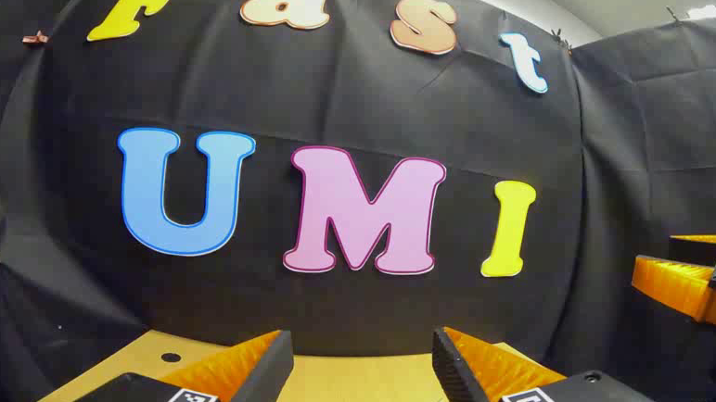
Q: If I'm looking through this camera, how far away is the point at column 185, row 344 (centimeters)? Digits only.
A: 65.3
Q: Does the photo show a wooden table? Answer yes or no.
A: yes
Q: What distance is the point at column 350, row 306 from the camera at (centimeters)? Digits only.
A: 67.5
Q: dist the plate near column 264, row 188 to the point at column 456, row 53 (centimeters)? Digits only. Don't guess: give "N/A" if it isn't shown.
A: N/A
